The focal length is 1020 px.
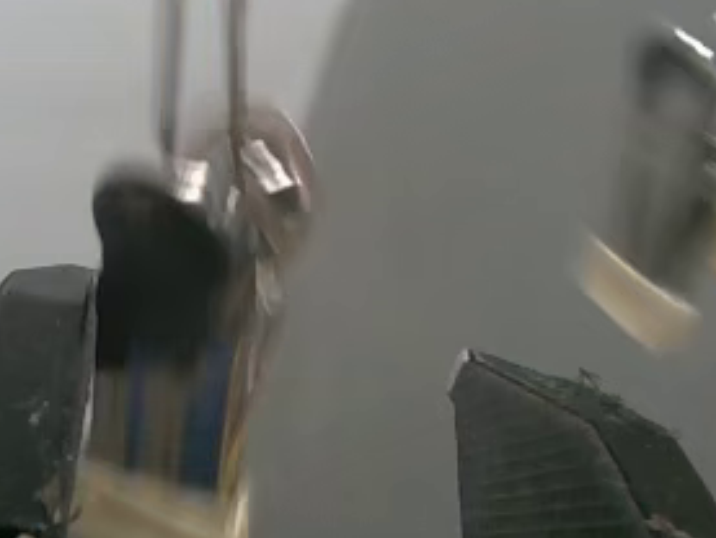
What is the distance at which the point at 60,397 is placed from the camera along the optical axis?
0.244 ft

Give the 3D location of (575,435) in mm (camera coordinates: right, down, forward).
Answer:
(17, 14, 86)

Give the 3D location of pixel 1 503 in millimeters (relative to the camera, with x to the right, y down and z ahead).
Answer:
(-24, 16, 64)

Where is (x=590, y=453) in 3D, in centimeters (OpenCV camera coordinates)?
(1.8, 1.5, 8.3)

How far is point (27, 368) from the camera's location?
0.07 meters

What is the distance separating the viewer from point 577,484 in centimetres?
8.3

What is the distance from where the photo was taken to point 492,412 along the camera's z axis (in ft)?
0.33

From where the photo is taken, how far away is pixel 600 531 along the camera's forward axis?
0.258 feet

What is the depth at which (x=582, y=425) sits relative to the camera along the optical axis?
85 millimetres

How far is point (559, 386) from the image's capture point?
0.09m

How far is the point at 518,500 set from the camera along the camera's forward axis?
9.1cm

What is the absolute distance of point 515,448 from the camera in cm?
9.4
